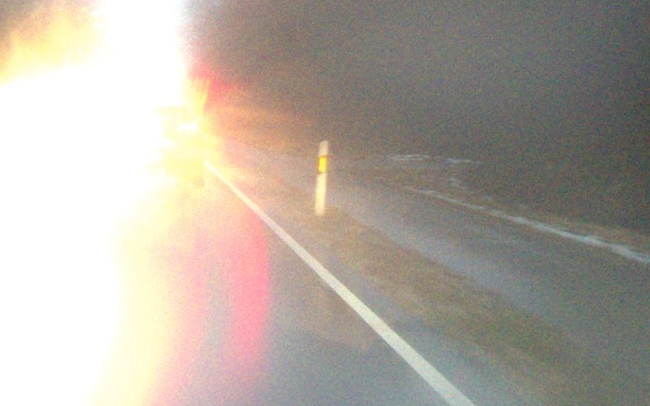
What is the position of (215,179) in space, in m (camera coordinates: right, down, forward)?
(-1.91, -0.38, 22.99)

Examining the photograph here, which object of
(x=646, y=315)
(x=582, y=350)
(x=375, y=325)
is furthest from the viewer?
(x=646, y=315)

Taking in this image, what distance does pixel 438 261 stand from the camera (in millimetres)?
13975

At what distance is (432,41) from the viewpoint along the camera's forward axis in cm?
5483

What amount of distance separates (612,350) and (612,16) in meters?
16.9

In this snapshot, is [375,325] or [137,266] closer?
[375,325]

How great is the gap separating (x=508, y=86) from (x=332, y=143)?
16.2 m

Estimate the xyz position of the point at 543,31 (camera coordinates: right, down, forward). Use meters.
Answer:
(5.59, -4.23, 34.50)

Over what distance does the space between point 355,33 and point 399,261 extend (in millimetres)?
46677

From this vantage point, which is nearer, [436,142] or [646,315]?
[646,315]

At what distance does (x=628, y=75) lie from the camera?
28.5m

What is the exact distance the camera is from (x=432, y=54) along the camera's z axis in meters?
54.4

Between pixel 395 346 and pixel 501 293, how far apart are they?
282 cm

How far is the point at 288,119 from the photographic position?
19.2 metres

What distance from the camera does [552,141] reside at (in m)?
33.7

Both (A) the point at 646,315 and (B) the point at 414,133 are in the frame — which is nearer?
(A) the point at 646,315

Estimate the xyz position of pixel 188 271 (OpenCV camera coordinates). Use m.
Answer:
(-2.37, 1.14, 22.93)

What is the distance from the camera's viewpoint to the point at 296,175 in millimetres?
19328

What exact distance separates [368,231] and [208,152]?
22.6 ft

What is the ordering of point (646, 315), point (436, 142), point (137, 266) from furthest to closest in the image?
point (436, 142) > point (137, 266) > point (646, 315)

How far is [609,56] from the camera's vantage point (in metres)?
28.9

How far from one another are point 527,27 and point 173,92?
575 inches

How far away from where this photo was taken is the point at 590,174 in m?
31.1
